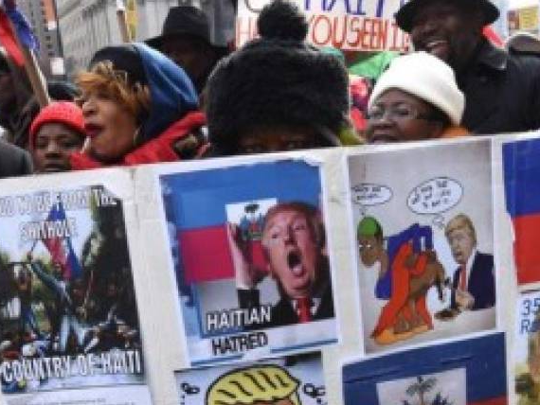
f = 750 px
Prompt: Quick check: width of the black fur hat near <278, 84>?
Response: 0.25 metres

Prompt: Distance of the black fur hat near <278, 84> from the lens?
Response: 1.30 metres

Prompt: In this picture, how far from the camera is the white knit hat near <423, 82>?
Response: 1.54 metres

